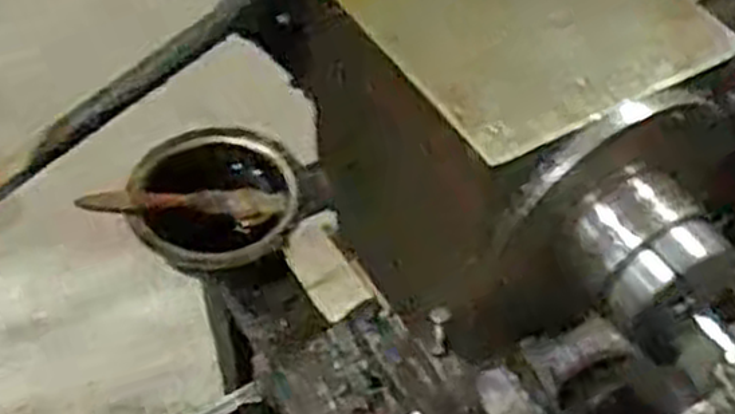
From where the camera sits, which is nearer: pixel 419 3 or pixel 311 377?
pixel 419 3

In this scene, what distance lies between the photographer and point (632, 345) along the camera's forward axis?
2.037 feet

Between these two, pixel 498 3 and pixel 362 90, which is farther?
pixel 362 90

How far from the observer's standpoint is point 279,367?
0.747m

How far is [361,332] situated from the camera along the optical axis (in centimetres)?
73.8

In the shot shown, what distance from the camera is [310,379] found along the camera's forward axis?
73.4 centimetres

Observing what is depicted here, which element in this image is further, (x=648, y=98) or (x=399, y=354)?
(x=399, y=354)

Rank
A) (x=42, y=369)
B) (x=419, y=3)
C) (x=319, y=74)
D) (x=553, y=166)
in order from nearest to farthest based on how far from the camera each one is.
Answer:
(x=553, y=166), (x=419, y=3), (x=319, y=74), (x=42, y=369)

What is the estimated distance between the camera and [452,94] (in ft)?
2.066

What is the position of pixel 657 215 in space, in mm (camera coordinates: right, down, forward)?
(137, 4, 487)

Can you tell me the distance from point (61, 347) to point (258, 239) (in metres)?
0.879

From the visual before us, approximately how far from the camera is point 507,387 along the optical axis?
574 millimetres

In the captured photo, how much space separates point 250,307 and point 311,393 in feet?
0.350

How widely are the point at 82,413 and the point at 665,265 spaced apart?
1.200m

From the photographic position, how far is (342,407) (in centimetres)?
72.1

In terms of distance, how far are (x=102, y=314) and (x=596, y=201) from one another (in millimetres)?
1190

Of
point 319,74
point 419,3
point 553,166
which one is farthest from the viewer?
point 319,74

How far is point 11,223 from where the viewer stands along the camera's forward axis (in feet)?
5.210

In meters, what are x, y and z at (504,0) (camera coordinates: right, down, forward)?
(0.079, -0.118, 0.590)

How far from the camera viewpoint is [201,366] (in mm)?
1516

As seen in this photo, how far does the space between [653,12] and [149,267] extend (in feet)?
3.591

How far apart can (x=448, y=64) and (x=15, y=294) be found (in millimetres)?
1126

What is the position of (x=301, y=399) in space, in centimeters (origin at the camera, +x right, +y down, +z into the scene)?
(-4.8, 13.9, 73.0)
